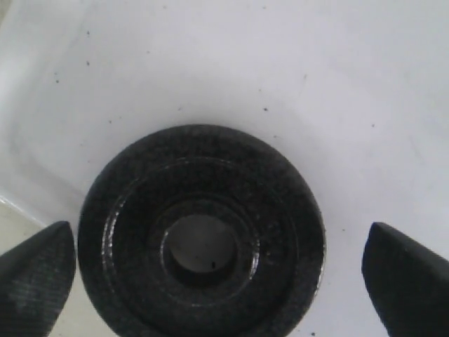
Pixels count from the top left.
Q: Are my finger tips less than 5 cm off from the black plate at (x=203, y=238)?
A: Yes.
